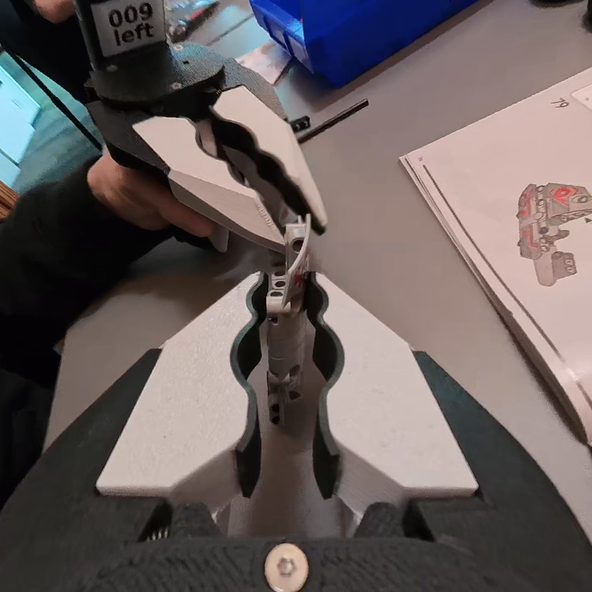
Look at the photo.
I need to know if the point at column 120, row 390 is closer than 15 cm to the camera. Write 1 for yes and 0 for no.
1

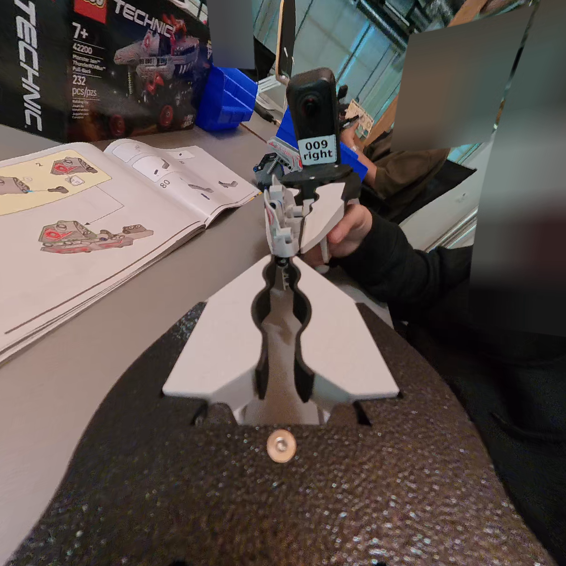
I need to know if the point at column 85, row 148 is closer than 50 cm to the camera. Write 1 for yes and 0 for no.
1

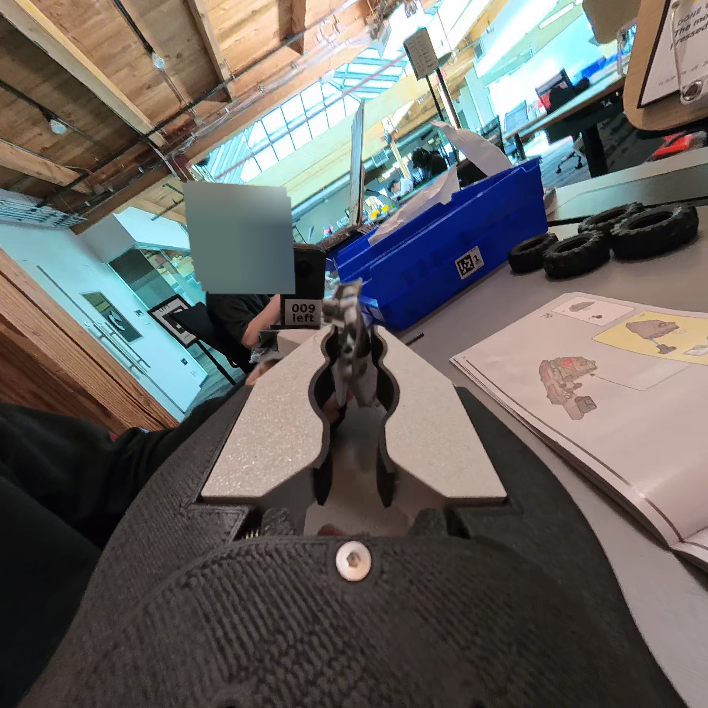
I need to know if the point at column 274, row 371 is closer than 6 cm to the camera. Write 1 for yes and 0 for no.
0

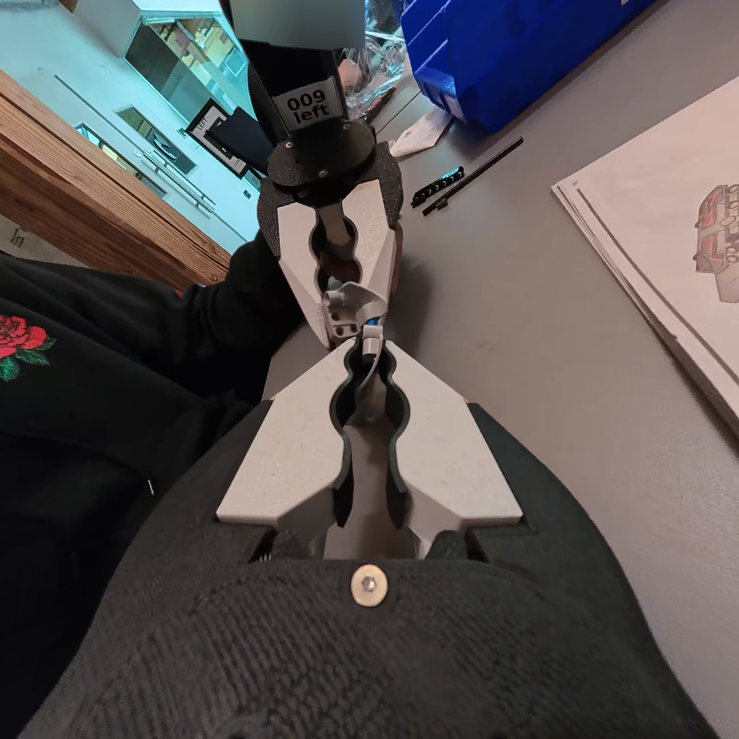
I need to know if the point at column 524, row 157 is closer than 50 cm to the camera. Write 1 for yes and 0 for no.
1

